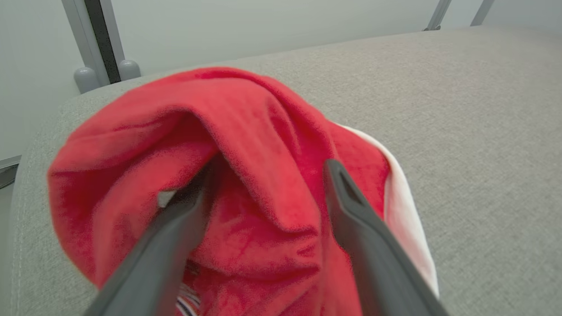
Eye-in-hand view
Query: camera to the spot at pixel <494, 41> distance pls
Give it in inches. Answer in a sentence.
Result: Looking through the camera, the spot at pixel <494, 41> is about 18.6 inches away.
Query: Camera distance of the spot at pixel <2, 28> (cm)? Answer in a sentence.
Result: The spot at pixel <2, 28> has a depth from the camera of 38.9 centimetres.
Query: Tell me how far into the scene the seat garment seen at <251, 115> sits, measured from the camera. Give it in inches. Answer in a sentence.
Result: Seen from the camera, the seat garment seen at <251, 115> lies at a depth of 3.5 inches.
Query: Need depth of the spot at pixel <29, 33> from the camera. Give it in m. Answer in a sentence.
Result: The spot at pixel <29, 33> lies at roughly 0.414 metres from the camera.
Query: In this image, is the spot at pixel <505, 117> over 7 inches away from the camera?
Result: Yep.
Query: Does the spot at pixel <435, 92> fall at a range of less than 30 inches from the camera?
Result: Yep.
